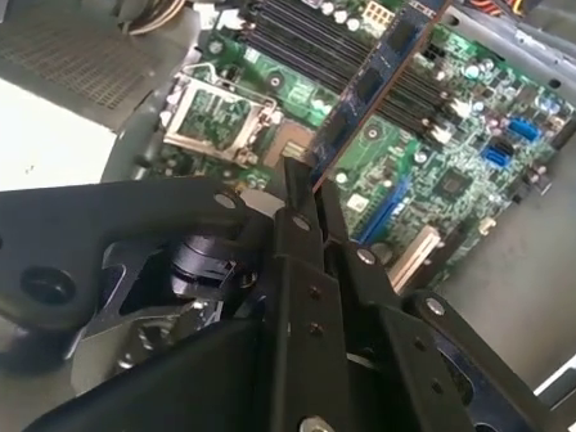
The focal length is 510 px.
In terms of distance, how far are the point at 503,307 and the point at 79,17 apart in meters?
0.322

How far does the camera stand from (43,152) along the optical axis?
7.94 inches

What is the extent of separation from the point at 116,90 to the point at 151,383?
190mm

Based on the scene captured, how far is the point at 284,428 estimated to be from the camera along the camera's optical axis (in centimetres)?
6.1

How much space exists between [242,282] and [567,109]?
12.14 inches

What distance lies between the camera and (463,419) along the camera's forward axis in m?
0.077

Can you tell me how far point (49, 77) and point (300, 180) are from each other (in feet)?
0.419

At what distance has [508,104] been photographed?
334 mm

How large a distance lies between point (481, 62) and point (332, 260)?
9.97 inches

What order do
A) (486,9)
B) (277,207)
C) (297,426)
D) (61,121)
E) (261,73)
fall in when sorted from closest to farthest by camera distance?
1. (297,426)
2. (277,207)
3. (61,121)
4. (486,9)
5. (261,73)

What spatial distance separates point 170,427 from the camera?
0.063 m

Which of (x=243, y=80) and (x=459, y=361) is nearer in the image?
(x=459, y=361)

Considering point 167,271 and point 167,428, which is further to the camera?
point 167,271

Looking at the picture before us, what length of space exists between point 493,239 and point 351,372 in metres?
0.324

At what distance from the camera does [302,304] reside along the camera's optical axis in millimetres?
87

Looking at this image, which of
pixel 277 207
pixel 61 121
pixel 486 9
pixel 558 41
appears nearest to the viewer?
pixel 277 207

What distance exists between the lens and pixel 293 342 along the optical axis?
0.077m

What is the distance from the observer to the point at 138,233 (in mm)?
90

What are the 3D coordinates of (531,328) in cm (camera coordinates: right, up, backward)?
(14.9, -6.9, -31.1)

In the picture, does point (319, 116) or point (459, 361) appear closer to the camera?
point (459, 361)

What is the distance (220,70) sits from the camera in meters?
0.322

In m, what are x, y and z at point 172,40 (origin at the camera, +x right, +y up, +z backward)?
(-0.074, 0.113, -0.324)

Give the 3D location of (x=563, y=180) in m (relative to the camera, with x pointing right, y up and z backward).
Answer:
(0.183, 0.024, -0.336)
